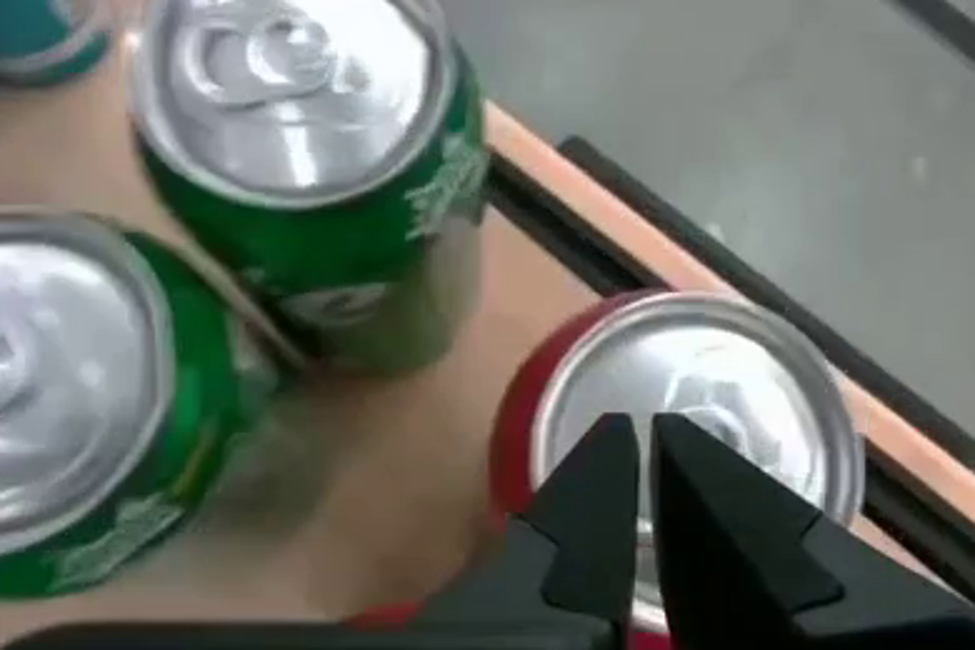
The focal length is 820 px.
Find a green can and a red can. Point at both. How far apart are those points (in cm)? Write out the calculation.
Green can: at (303, 88), depth ≈ 13.3 cm
Red can: at (666, 351), depth ≈ 12.5 cm
Offset in the image plane ≈ 7.2 cm
Depth offset = 13.3 − 12.5 = 0.8 cm
Straight-line distance = √(offset in the image plane² + depth offset²) = √(7.2² + 0.8²) = 7.2 cm
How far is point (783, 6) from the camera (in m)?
1.35
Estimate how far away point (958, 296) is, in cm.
124.4
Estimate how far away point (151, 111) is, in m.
0.13
